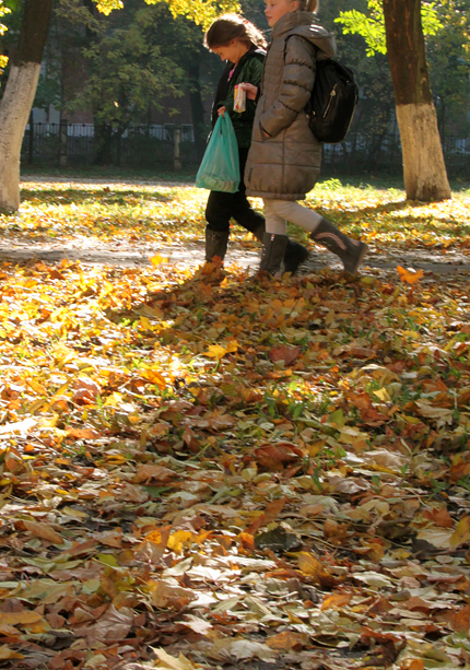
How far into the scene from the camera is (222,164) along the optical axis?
6856 mm

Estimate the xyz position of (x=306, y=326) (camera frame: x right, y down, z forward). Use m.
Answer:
(0.43, -0.05, 5.86)

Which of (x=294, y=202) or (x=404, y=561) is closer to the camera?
(x=404, y=561)

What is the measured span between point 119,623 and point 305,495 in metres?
1.14

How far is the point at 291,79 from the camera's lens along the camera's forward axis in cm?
612

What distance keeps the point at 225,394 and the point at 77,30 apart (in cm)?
3239

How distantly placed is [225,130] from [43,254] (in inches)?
125

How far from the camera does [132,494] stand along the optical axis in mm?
3420

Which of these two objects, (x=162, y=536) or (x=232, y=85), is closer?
(x=162, y=536)

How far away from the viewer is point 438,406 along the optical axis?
4.38 metres

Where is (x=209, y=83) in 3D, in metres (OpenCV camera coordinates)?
(-1.04, -10.17, 38.64)

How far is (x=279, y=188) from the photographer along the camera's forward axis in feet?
21.0

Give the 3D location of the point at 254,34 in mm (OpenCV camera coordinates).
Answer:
(139, -2173, 6905)

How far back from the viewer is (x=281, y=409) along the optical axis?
4.36m

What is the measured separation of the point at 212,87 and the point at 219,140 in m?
33.7

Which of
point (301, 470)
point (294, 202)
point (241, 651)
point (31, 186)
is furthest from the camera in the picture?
point (31, 186)

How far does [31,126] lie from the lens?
32.9m

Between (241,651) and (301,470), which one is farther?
(301,470)

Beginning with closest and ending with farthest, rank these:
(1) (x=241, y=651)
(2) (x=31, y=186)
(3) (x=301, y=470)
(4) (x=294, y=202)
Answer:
(1) (x=241, y=651) < (3) (x=301, y=470) < (4) (x=294, y=202) < (2) (x=31, y=186)

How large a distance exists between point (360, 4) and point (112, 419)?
33.1m

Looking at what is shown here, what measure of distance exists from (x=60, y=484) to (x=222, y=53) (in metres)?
4.24

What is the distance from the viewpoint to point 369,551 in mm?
3040

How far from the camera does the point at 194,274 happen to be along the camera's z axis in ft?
25.6
